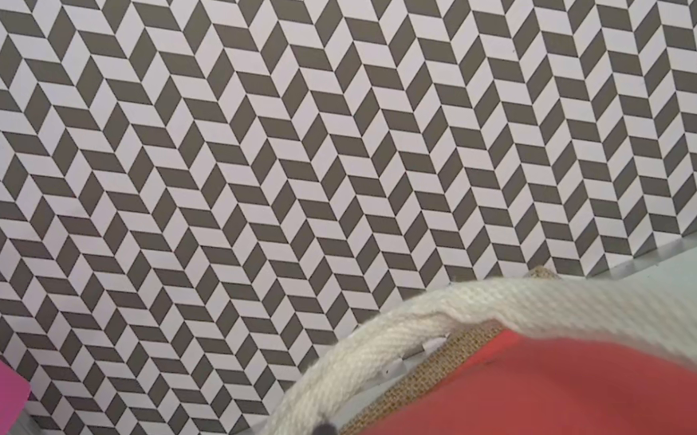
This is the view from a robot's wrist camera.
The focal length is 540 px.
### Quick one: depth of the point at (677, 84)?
Around 47 centimeters.

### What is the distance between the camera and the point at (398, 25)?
Maybe 42 centimeters.

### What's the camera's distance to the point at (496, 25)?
I'd estimate 43 centimeters.

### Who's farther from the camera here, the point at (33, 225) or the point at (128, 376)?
The point at (128, 376) sits farther back.

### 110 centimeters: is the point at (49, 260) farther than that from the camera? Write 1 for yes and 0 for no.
0

